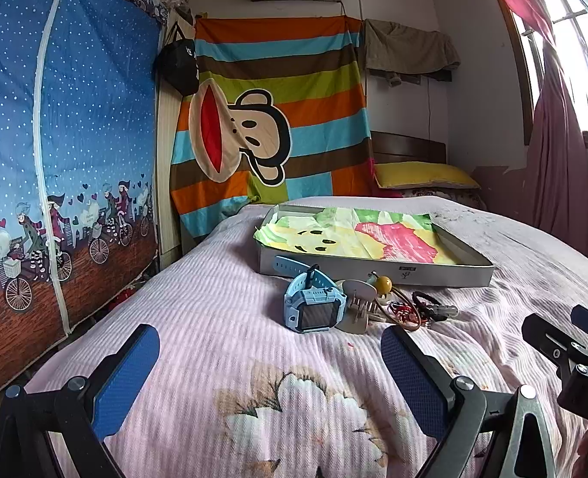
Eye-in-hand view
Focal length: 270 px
Operator: The point at <352, 96> or the point at <128, 229>: which one is nearer the camera? Answer in a sentence.
Robot: The nearer to the camera, of the point at <352, 96> and the point at <128, 229>, is the point at <128, 229>.
Operator: Please tell me whether the point at <338, 76> or the point at <394, 358> is farther from the camera. Answer in a sentence.
Robot: Comparing the point at <394, 358> and the point at <338, 76>, the more distant object is the point at <338, 76>.
Operator: Which one is deeper in the image, the point at <180, 149> or the point at <406, 133>? Answer in a sentence.
Robot: Checking the point at <406, 133> against the point at <180, 149>, the farther from the camera turns out to be the point at <406, 133>.
Operator: Estimate depth: the point at <153, 355>. Answer in a sentence.
Robot: The depth of the point at <153, 355> is 0.10 m.
Operator: The point at <128, 229> from the point at <338, 76>, distance? Answer in a sentence.
Robot: The Euclidean distance from the point at <128, 229> to the point at <338, 76> measures 1.65 m.
